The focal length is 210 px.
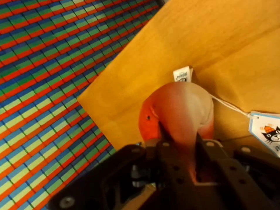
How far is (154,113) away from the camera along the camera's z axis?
0.533 feet

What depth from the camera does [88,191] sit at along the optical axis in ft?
0.288

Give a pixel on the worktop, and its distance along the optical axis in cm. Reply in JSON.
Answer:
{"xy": [265, 52], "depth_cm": 15.8}

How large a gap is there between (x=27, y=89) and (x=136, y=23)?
0.528 metres

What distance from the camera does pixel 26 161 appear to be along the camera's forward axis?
53.3cm

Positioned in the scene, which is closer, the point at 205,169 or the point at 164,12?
the point at 205,169

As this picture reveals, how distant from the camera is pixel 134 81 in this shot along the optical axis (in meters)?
0.264

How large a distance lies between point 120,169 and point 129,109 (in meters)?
0.203

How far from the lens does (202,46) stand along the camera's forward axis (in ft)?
0.606

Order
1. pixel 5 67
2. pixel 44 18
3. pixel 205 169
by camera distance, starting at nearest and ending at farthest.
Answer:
1. pixel 205 169
2. pixel 5 67
3. pixel 44 18

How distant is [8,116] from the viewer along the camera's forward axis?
53.1cm

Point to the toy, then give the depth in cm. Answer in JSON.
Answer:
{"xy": [175, 102], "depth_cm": 15.4}

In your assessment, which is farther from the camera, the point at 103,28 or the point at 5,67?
the point at 103,28

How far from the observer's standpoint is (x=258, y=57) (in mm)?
163

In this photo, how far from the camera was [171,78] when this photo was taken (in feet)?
0.742

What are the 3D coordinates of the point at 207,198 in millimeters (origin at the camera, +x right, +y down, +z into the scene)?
(27, 38, 87)

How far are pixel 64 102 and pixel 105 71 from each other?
37.2cm

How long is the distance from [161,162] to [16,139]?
1.764ft

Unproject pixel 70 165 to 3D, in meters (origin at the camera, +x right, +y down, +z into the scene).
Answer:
(-0.193, 0.170, 0.595)
